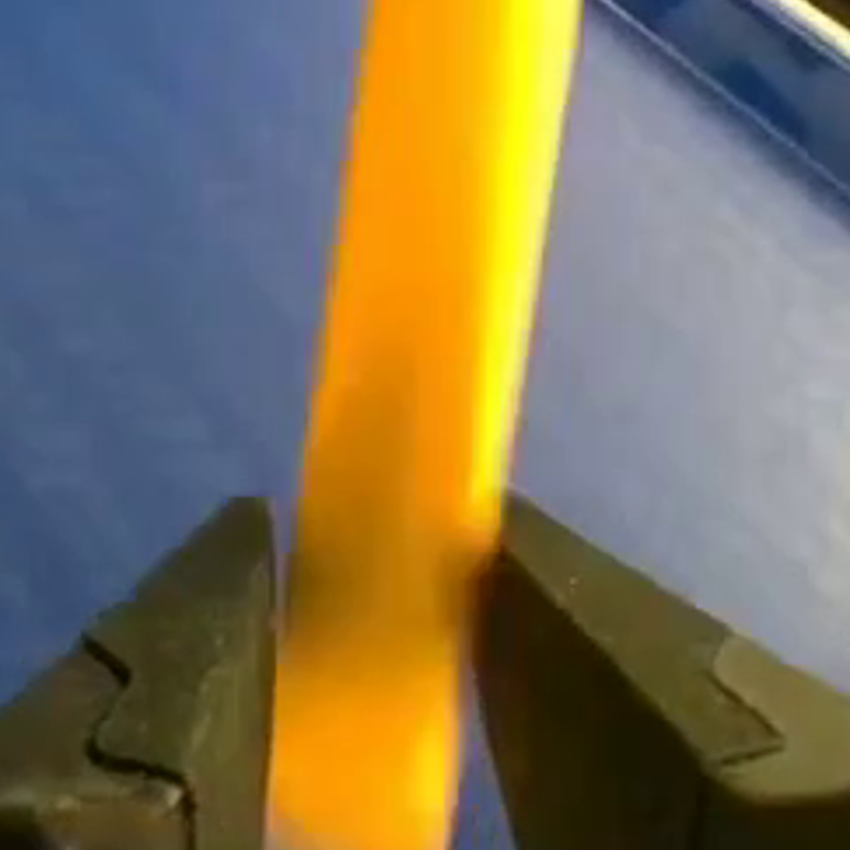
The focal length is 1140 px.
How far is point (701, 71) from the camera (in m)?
0.311
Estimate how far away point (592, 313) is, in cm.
25.8
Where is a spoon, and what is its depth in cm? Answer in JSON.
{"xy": [431, 309], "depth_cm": 9.2}
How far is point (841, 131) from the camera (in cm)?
29.3
